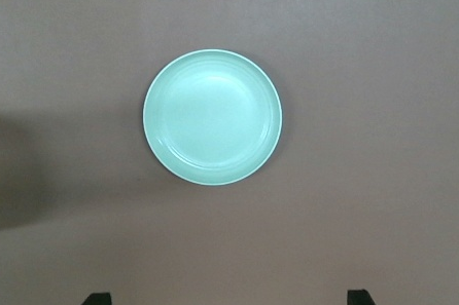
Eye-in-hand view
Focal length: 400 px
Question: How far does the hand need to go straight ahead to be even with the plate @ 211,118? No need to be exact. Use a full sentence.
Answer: Counting only the direction the gripper points, the plate @ 211,118 is ahead of the jaw tips by 44 centimeters.

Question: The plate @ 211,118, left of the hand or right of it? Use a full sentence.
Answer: Aligning the TCP with the plate @ 211,118 requires a shift to the left.

